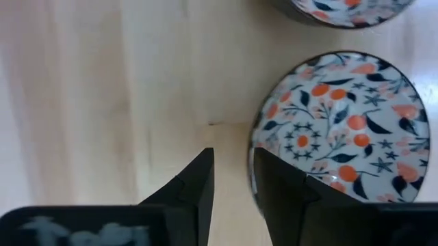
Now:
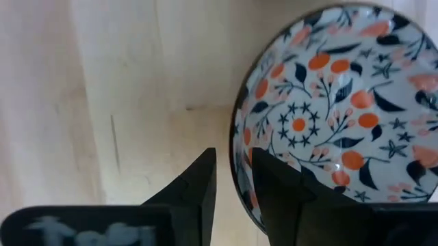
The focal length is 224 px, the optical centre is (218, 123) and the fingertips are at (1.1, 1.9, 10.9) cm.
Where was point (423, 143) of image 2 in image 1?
[406, 161]
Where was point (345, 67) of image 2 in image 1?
[342, 96]
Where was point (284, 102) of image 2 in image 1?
[290, 122]
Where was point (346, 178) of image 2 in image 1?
[341, 188]
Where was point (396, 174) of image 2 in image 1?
[383, 186]
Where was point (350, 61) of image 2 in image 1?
[346, 91]
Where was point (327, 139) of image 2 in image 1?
[326, 155]
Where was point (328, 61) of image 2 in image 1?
[328, 90]
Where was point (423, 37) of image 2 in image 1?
[402, 77]
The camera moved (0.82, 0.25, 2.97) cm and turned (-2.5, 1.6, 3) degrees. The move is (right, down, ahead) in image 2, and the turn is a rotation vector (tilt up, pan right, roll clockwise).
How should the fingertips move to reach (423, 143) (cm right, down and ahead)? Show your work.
In image 1: (406, 161)
Lens distortion: small
With the camera's turn undone = (406, 161) rotated by (2.5, -1.6, -3) degrees = (396, 141)
Disparity in x = 396 - 423 = -27 px
Pixels from centre = 396 - 218 = 178 px
Depth = (focal length * move right - pixels from centre * move ahead) / disparity = (224 * 0.82 - 178 * 2.97) / (-27) = (183.68 - 528.66) / (-27) = -344.98 / (-27) = 12.8 cm
Right of the camera: about 11.9 cm
Down from the camera: about 1.2 cm
Offset = (right, down, depth) - fingertips = (11.9, 1.2, 12.8) - (1.1, 1.9, 10.9) = (10.8, -0.7, 1.9) cm
If I closed now, would that point be between the fingertips? no
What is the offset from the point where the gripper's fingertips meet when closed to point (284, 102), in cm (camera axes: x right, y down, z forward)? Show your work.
In image 1: (290, 122)
Lens distortion: small
With the camera's turn undone = (290, 122) rotated by (2.5, -1.6, -3) degrees = (283, 109)
Disparity in y = 109 - 102 = 7 px, too small to triangulate
Depth by eye: about 14.2 cm
Right of the camera = (x - centre x) * depth / focal length = (284 - 218) * 14.2 / 224 = 4.2 cm
Down from the camera = (y - centre y) * depth / focal length = (102 - 123) * 14.2 / 224 = -1.3 cm
Offset = (right, down, depth) - fingertips = (4.2, -1.3, 14.2) - (1.1, 1.9, 10.9) = (3.1, -3.2, 3.3) cm
If I closed now, would that point be between the fingertips? no
